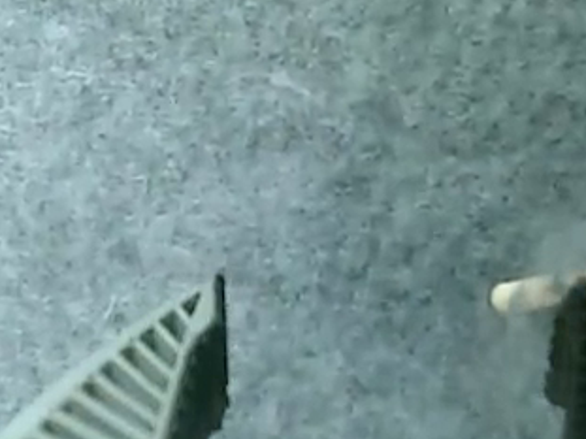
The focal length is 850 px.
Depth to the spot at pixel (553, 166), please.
14.9 centimeters

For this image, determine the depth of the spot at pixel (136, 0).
15.2 centimeters

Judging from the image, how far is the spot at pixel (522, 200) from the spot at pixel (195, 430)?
7.4 centimeters

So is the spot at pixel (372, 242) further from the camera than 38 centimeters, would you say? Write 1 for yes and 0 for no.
0

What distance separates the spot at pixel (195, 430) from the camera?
10.7 centimeters

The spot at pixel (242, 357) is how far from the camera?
15.9 centimeters

